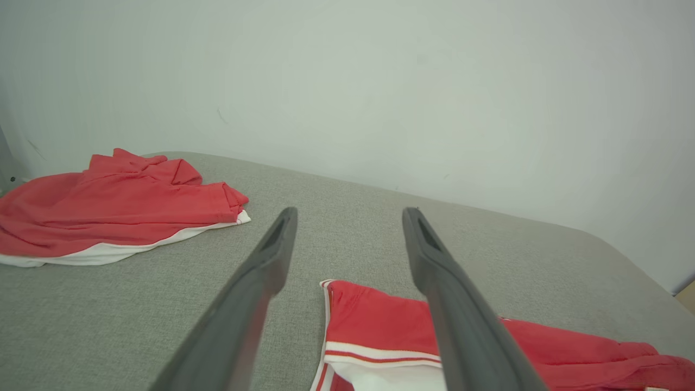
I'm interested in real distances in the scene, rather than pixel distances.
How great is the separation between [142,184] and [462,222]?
0.476m

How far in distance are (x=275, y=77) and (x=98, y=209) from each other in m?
0.393

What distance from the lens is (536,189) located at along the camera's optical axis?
0.713 meters

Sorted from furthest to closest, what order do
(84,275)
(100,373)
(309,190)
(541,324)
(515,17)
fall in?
(515,17) → (309,190) → (541,324) → (84,275) → (100,373)

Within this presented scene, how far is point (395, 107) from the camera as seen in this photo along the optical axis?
0.591 metres

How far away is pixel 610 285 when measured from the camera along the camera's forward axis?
0.415 meters

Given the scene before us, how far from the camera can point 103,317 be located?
20.5cm

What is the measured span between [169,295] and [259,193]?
18.2 centimetres

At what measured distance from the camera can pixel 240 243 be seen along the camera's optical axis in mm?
296

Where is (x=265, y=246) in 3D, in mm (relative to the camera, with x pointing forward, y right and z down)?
(88, -26, 20)

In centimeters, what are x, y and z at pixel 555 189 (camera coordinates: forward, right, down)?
(71.5, 58.2, 0.4)

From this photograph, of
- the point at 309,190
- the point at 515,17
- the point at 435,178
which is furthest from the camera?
the point at 435,178

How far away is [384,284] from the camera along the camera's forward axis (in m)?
0.295

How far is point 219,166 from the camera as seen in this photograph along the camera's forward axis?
0.440 m

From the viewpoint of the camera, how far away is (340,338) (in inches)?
8.45

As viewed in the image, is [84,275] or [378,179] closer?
[84,275]

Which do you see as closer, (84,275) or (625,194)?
(84,275)

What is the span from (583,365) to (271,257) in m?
0.356

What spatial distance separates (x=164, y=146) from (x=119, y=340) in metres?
0.529

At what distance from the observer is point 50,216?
9.69 inches

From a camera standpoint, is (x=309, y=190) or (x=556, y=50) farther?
(x=556, y=50)

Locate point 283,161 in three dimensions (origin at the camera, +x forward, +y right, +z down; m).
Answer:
(0.641, -0.150, -0.065)

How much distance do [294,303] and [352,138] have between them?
43.8cm
